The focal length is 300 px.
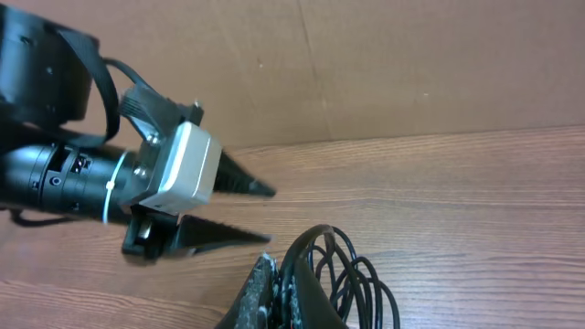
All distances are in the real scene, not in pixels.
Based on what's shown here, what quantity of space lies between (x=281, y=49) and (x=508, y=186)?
1.526 feet

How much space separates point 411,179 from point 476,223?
0.432ft

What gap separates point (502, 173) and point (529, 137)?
0.335 ft

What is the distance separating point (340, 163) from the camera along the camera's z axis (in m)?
0.647

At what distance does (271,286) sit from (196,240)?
144 mm

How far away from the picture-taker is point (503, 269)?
440 millimetres

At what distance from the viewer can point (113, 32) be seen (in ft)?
1.824

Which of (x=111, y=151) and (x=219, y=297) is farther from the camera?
(x=219, y=297)

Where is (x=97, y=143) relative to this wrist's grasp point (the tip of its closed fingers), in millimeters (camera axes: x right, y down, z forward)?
(-134, -49, 111)

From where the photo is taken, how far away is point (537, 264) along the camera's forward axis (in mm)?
432

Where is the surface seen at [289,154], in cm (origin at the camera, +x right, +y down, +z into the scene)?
(-0.1, -1.9, 70.5)

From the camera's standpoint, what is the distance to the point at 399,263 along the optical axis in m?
0.486

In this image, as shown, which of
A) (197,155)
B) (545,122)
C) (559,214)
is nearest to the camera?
(197,155)

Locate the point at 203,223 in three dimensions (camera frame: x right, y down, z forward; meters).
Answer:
(-0.060, 0.042, 0.207)

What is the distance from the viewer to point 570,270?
41.8cm

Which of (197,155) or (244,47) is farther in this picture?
(244,47)

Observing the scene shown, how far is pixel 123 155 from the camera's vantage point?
0.206 m

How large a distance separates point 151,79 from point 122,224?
51.9cm

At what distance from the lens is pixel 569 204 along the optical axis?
468 mm

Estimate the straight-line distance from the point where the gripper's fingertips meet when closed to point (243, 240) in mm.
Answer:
136

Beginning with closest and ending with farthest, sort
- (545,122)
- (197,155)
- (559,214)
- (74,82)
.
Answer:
(197,155), (74,82), (559,214), (545,122)

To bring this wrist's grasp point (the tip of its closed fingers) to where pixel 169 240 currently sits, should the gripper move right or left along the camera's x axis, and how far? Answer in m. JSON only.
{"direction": "left", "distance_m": 0.082}

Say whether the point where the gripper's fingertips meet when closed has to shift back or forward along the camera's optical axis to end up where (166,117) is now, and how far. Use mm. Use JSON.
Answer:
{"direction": "forward", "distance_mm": 60}

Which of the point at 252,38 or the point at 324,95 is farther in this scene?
the point at 324,95

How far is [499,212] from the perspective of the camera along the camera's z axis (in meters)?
0.490

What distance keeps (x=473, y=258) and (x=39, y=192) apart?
1.772 feet

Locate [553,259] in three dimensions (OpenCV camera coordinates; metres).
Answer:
(0.387, 0.141, 0.431)
